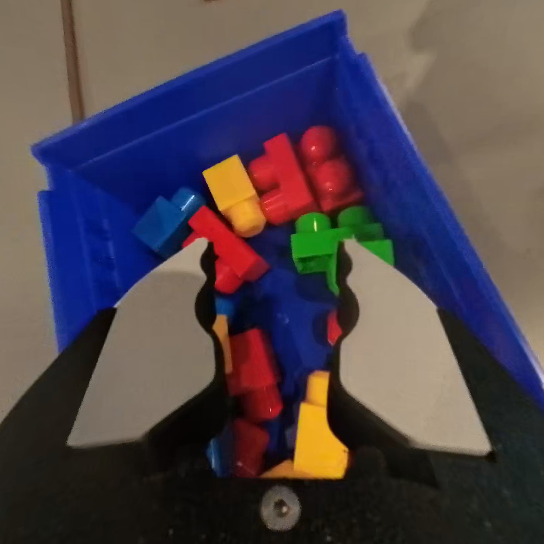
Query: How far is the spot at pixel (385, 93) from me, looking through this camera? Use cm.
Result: about 18 cm
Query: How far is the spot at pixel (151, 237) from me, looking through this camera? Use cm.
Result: about 27 cm
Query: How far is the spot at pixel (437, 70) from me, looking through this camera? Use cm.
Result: about 29 cm
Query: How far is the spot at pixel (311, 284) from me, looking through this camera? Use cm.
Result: about 27 cm
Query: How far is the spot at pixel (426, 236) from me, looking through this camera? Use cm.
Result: about 18 cm
